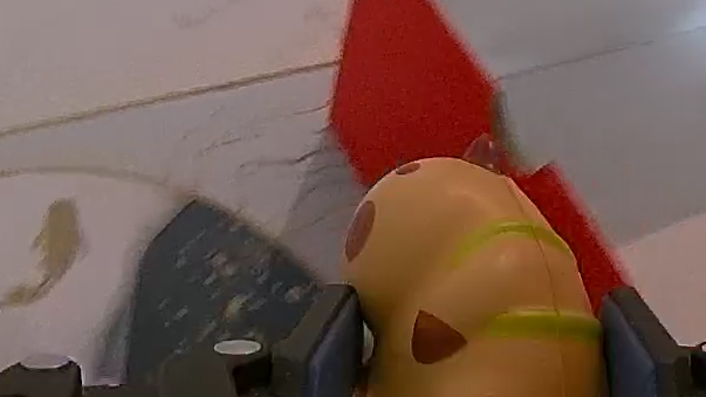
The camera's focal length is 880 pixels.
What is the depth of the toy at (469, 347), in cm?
13.1
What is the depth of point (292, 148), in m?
0.371
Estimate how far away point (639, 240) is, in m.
0.380
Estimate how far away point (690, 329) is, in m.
0.354
